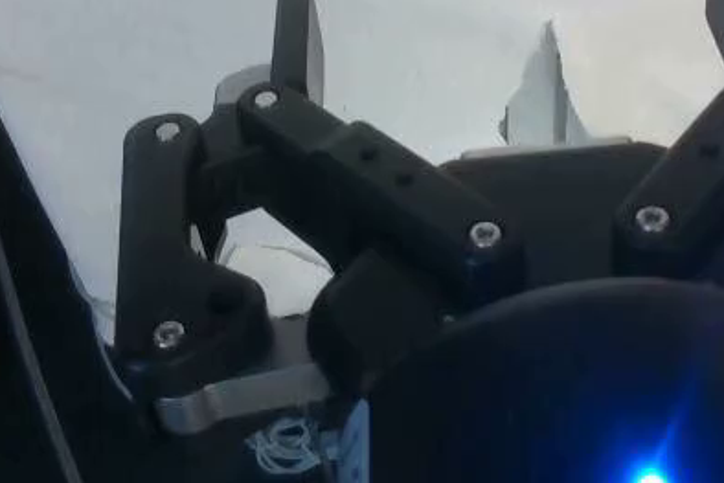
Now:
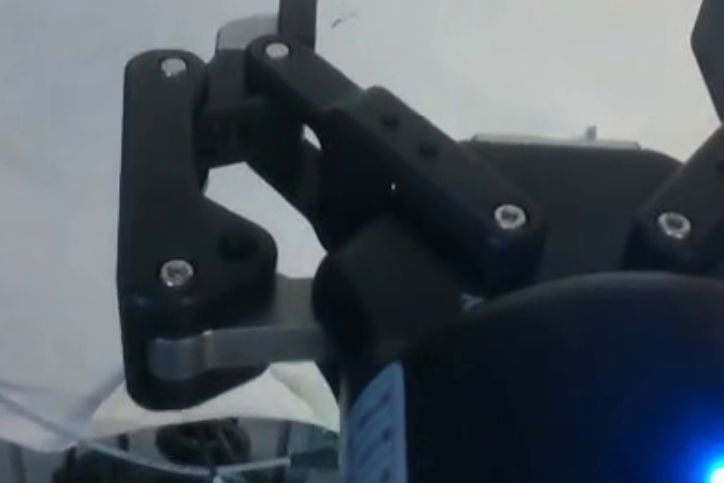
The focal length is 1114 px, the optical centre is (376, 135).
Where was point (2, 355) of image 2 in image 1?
[110, 286]
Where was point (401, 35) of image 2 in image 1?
out of view
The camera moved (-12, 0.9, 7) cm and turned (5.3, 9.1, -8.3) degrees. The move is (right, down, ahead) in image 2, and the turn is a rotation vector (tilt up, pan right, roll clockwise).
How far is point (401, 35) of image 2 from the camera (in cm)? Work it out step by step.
Match in image 1: out of view, so can't triangulate
Depth by eye ≈ 59.6 cm
